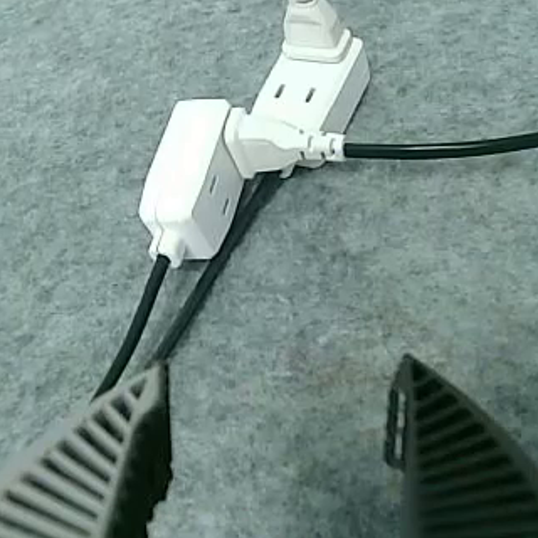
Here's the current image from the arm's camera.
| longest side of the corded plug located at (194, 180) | 2.2 inches. |
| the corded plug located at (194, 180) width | 1.3 inches. |
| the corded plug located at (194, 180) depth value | 9.4 inches. |
